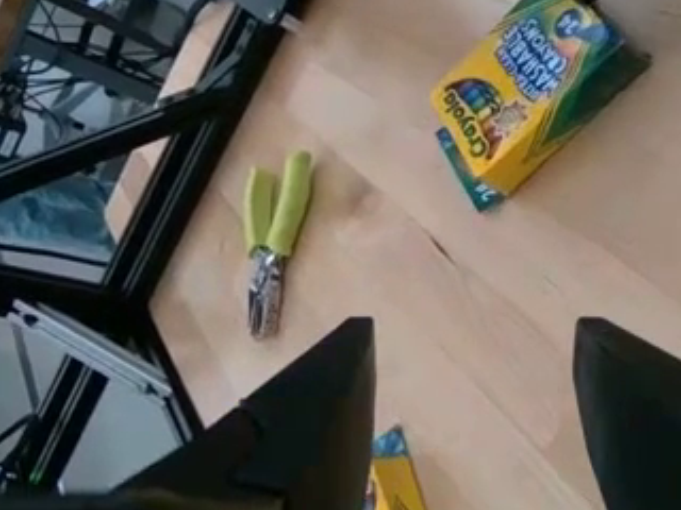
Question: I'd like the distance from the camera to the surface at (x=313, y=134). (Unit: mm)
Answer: 527 mm

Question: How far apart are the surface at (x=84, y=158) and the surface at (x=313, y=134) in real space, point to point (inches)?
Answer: 7.6 in

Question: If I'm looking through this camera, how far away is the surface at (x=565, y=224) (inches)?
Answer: 13.2 in

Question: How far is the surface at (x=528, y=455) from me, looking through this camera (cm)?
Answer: 32.2 cm

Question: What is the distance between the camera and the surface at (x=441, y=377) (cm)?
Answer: 37.5 cm

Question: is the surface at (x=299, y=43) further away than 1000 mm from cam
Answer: no

